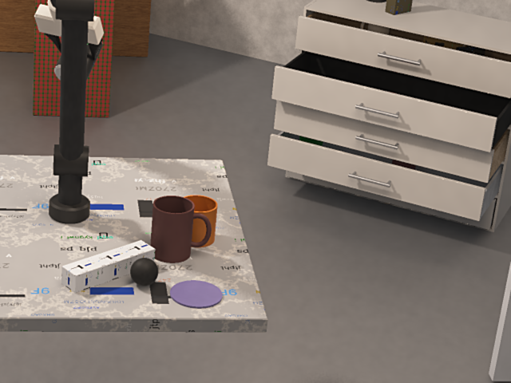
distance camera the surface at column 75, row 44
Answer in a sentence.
Looking through the camera, the surface at column 75, row 44 is about 2.46 m away.
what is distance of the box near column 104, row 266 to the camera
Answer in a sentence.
The box near column 104, row 266 lies at roughly 2.48 m from the camera.
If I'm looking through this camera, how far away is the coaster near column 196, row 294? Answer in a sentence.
Seen from the camera, the coaster near column 196, row 294 lies at a depth of 2.49 m.
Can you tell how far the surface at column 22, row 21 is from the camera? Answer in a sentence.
In this image, the depth of the surface at column 22, row 21 is roughly 5.25 m.
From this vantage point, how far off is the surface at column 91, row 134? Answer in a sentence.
The range from the camera to the surface at column 91, row 134 is 4.65 m.
